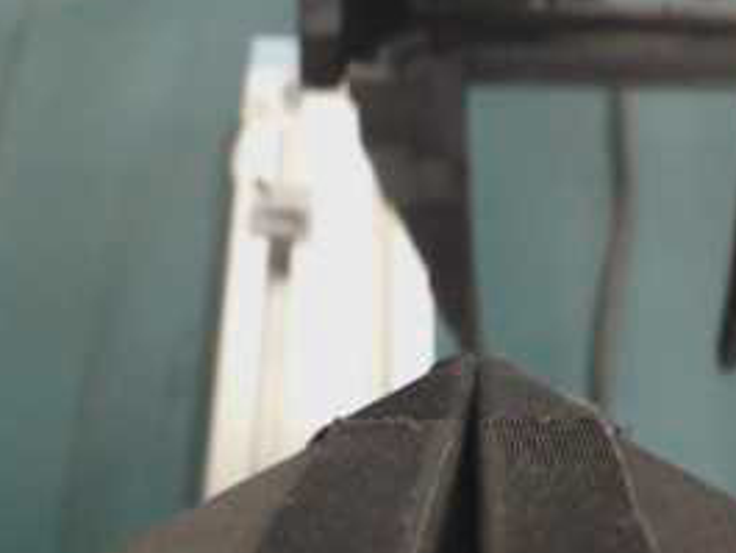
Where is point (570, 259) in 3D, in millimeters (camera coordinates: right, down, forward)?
(65, -5, 562)

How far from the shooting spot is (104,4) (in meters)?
0.658

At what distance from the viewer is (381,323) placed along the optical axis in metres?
0.522

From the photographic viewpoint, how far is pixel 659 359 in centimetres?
53.0

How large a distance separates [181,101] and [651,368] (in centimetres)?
19.6

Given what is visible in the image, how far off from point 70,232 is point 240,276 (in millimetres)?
70

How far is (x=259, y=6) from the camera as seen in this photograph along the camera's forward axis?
0.655 metres

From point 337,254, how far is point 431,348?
0.047m

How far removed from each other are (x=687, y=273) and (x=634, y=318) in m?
0.027

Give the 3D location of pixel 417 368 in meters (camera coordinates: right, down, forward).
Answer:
(0.014, 0.026, 0.509)

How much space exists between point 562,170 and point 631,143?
0.092 feet

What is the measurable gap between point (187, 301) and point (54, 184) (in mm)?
72

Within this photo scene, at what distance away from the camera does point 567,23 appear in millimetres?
351

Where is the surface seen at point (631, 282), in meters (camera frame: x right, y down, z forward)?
(0.083, 0.002, 0.554)

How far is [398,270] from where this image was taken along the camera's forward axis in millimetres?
536

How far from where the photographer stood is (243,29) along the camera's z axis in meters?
0.646

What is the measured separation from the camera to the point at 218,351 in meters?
0.518

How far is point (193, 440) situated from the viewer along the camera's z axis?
51.3cm
